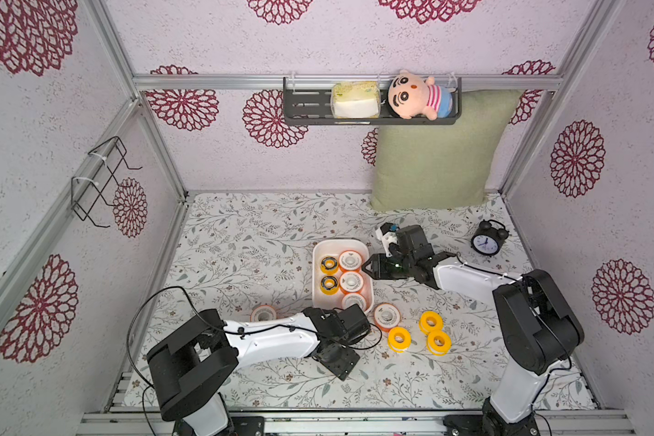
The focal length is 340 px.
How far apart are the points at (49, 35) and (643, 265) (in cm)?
132.9
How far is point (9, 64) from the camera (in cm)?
60.0
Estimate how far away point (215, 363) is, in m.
0.434
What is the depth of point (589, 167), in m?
0.894
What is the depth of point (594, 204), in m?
0.884
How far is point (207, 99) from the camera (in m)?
1.012
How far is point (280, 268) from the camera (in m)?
1.046
